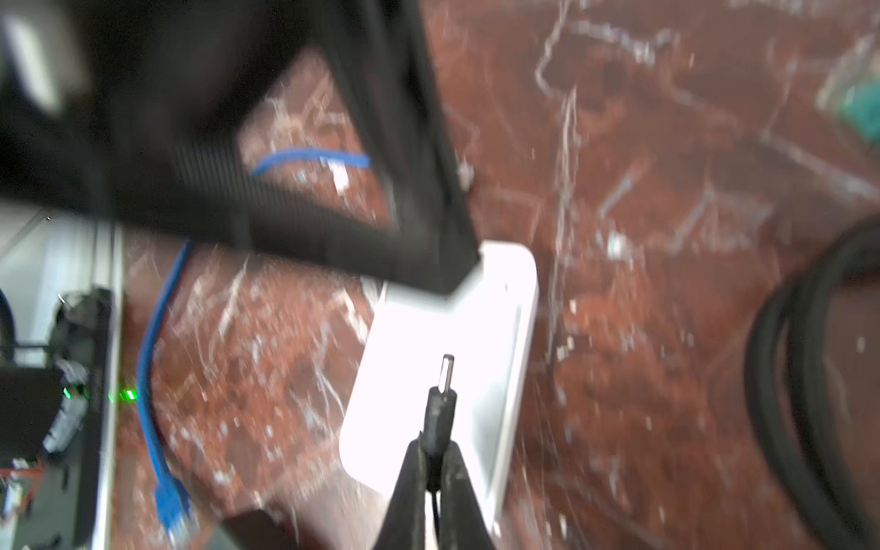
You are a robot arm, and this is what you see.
Query: need to line up on the smooth white box at x=480, y=343, how much each way
Round it.
Result: 2 centimeters right, 1 centimeter up
Query: How far does the hand need to go straight ahead to be even with the smooth white box at x=480, y=343? Round it.
Result: Approximately 4 centimeters
